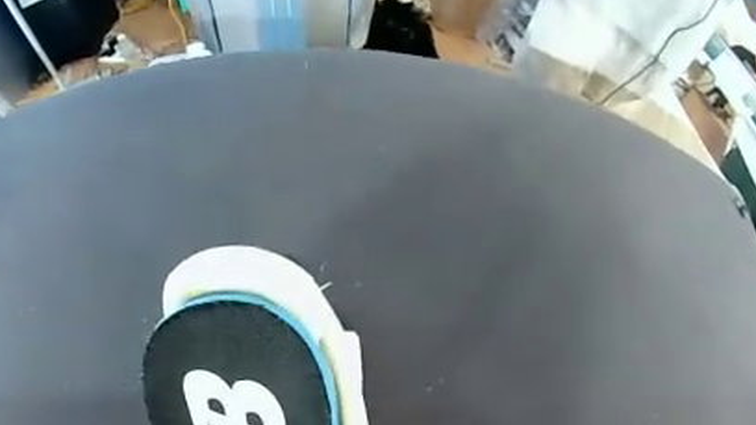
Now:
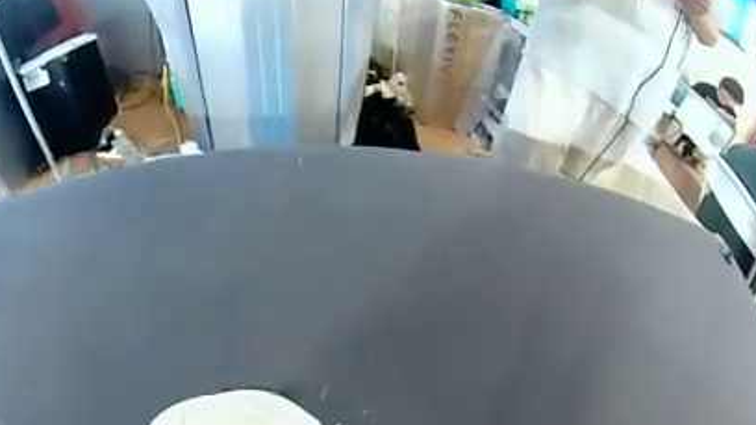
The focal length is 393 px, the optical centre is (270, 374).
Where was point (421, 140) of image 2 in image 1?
[439, 45]
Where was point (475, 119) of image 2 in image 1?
[496, 31]
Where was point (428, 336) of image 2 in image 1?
[426, 226]
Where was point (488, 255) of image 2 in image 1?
[489, 158]
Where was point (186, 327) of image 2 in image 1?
[195, 212]
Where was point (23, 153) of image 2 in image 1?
[22, 66]
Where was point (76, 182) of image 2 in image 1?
[81, 88]
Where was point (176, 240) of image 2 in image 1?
[186, 134]
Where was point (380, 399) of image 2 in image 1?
[377, 280]
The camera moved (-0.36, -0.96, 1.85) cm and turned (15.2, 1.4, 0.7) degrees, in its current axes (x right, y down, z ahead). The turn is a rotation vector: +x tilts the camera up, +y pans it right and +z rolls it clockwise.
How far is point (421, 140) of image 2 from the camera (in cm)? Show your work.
Match in image 1: (439, 45)
Lens distortion: too large to triangulate
Depth by eye ≈ 149.6 cm
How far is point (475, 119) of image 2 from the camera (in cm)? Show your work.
Match in image 1: (496, 31)
Lens distortion: too large to triangulate
Depth by eye ≈ 147.9 cm
